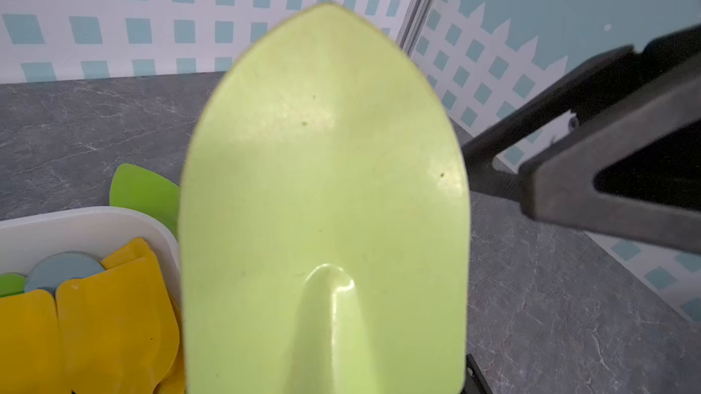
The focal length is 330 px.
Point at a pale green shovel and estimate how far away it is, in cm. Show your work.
Location: (326, 204)
Opposite edges: (179, 224), (469, 236)
Size in pixels = √((469 − 179)² + (236 − 224)²) = 290 px
Physical size ≈ 6.8 cm
Distance = focal length × physical size / size in pixels = 330 × 6.8 / 290 = 7.7 cm
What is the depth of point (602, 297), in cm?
45.1
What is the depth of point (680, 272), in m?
0.52
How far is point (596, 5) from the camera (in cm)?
51.3
